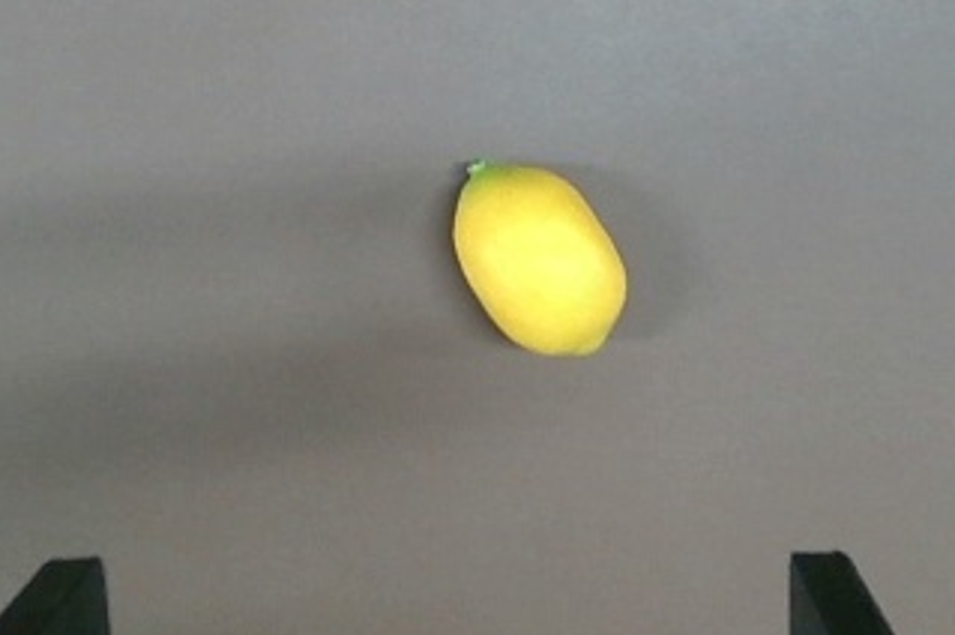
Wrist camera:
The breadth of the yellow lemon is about six centimetres.
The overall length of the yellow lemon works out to nine centimetres.
